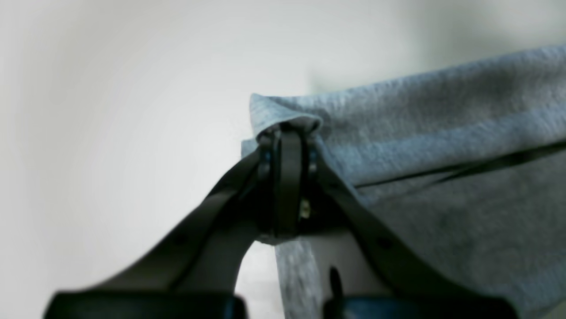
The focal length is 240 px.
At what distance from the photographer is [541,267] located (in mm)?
161

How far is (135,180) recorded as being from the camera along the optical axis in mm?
223

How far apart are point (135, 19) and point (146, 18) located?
12 millimetres

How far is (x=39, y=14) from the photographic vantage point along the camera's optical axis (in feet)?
0.802

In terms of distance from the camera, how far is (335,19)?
203 mm

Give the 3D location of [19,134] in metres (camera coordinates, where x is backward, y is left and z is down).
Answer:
(-0.242, 0.278, -0.028)

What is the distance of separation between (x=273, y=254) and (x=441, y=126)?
0.539ft

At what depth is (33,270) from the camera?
0.235 metres

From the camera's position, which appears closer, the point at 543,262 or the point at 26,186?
the point at 543,262

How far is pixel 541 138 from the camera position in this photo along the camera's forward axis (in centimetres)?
16.7

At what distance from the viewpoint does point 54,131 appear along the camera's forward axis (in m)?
0.237

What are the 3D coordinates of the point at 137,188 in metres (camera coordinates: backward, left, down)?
(-0.223, 0.140, 0.024)

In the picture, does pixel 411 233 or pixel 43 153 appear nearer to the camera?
pixel 411 233

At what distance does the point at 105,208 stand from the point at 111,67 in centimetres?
13.5

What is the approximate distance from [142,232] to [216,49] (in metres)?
0.182

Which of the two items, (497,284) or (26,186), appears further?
(26,186)

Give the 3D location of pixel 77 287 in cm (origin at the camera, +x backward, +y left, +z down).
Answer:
(-22.8, 20.3, 12.1)

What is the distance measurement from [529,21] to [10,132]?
49.0 cm

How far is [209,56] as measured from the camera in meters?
0.218

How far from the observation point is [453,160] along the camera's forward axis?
0.558ft

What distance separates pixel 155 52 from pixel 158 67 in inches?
0.61
